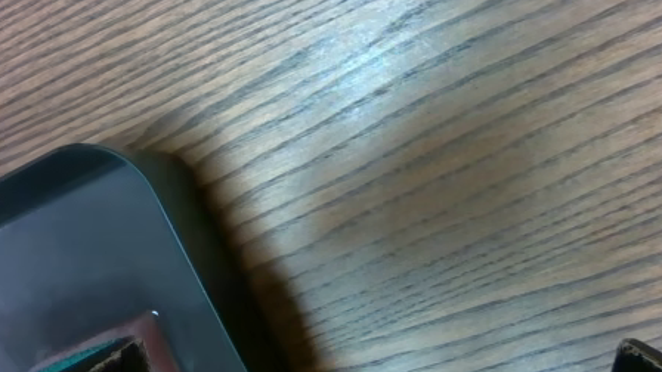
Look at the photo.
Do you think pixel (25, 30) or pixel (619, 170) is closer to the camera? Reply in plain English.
That's pixel (619, 170).
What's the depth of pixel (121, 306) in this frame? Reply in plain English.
Around 21.7 centimetres.
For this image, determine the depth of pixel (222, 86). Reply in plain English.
Close to 19.3 centimetres.
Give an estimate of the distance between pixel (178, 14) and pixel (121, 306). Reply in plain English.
Just about 12.5 centimetres.
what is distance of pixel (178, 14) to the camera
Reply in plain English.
Estimated at 19.1 centimetres.
